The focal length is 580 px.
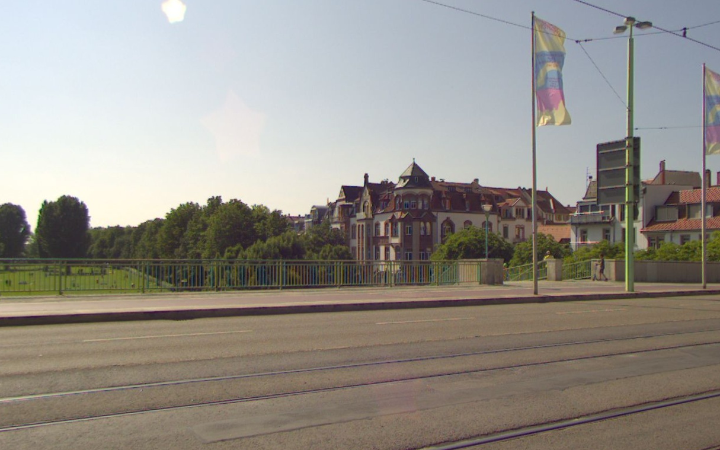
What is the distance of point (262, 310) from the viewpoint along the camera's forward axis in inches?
580

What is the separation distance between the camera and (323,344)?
8421 mm

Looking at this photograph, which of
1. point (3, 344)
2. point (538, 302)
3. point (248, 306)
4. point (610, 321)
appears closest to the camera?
point (3, 344)

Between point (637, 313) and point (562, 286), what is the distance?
868 cm

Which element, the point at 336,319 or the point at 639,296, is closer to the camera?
the point at 336,319

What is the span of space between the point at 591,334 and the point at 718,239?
133 feet

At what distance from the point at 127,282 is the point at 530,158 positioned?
14.6m

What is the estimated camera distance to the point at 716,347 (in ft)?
28.7

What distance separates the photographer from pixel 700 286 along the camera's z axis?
26.3 meters

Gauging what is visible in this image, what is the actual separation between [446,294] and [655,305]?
591cm

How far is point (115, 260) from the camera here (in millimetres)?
18126

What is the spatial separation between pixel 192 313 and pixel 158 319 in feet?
5.61

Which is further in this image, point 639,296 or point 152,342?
point 639,296

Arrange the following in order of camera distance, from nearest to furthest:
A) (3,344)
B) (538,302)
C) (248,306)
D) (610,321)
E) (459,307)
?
(3,344) → (610,321) → (248,306) → (459,307) → (538,302)

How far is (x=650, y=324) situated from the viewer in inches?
456

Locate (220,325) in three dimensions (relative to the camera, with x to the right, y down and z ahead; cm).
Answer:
(-272, 189, 1122)

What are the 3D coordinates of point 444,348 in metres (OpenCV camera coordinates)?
(1.20, 1.71, 8.39)

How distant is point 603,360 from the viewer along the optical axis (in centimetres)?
768

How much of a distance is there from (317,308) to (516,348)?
7638 millimetres

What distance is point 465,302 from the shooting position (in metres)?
17.4

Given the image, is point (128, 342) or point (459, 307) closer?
point (128, 342)

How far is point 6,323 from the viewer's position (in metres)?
11.6

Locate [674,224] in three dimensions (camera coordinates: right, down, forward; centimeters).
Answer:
(3191, 0, 6096)
